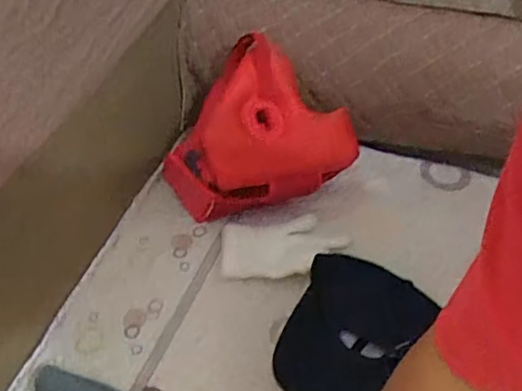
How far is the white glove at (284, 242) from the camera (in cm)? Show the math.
Edges: (220, 254), (349, 240)
True size: about 19.4 cm
Apparent size = sqrt((349 - 220)^2 + (254 - 240)^2) = 130 px
Focal length: about 560 px
Depth = focal length * true size / apparent size = 560 * 19.4 / 130 = 83.6 cm
